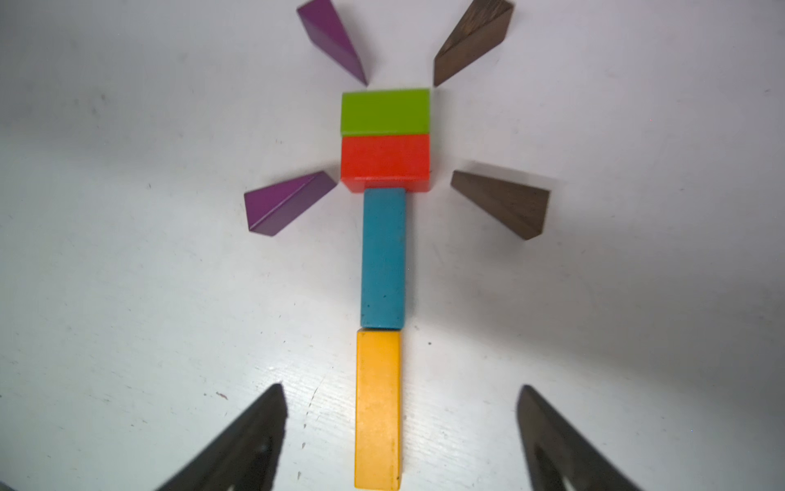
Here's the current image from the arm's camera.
The breadth of the wedges seen at (294, 204) is about 28 millimeters.
End to end, the wedges seen at (294, 204) spans about 59 millimeters.
